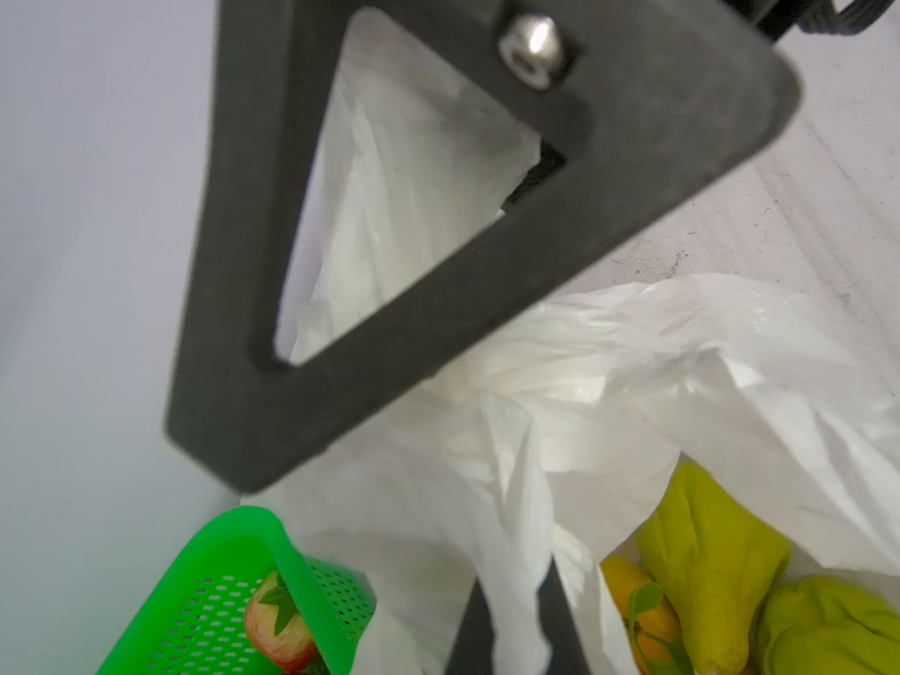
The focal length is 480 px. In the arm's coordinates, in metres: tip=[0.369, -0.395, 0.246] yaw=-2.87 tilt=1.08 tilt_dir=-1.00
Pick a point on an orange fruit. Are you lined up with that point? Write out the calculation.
Orange fruit: pixel (660, 617)
Where the gripper would land if it went straight down: (685, 576)
Gap right in the picture ~ -0.017 m
Gap up in the picture ~ -0.015 m
Picture right, in the arm's axes = (cos(yaw), sin(yaw)) = (cos(-2.87), sin(-2.87)) = (-0.963, -0.268)
Picture up, in the arm's axes = (-sin(yaw), cos(yaw)) = (0.268, -0.963)
Move = gap right * picture right + gap up * picture up = -0.017 * (-0.963, -0.268) + (-0.015) * (0.268, -0.963) = (0.012, 0.019) m
Goal = tip + move = (0.369, -0.395) + (0.012, 0.019) = (0.381, -0.376) m
Length of the move = sqrt(0.012**2 + 0.019**2) = 0.022 m
Lined up (within 0.02 m)? 0.022 >= 0.02, so no
